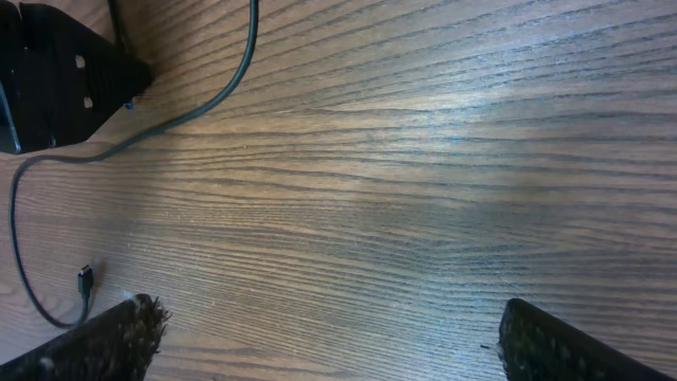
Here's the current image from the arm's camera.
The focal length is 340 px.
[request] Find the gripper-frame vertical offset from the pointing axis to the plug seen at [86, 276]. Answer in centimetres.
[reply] Move 13.8 centimetres down.
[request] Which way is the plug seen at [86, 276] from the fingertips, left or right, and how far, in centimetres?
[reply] That's 23.7 centimetres left.
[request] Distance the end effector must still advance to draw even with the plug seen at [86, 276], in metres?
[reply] 0.185 metres from the fingertips.
